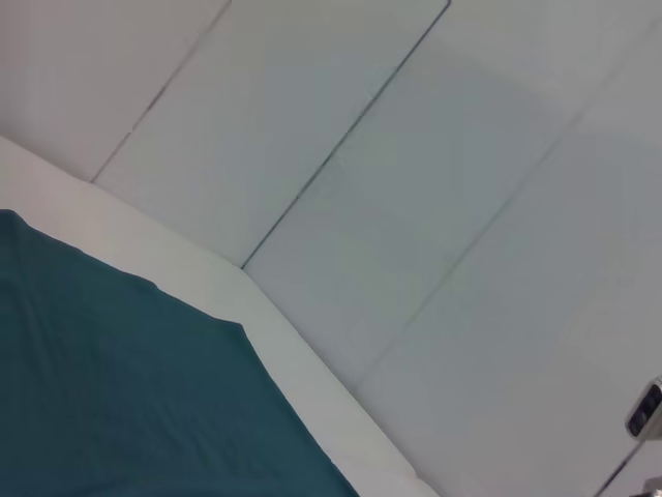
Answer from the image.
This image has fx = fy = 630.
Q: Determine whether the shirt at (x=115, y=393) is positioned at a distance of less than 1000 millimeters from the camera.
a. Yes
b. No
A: a.
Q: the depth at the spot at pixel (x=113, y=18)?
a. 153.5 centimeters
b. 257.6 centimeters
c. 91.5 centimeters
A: c.
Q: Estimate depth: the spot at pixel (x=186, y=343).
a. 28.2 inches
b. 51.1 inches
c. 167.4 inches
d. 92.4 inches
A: a.
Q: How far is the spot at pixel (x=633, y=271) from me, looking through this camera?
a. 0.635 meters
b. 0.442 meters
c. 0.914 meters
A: c.
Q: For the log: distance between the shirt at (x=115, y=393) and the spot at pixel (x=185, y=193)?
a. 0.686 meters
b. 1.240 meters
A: a.
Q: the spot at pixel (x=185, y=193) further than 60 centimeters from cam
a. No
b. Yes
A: b.
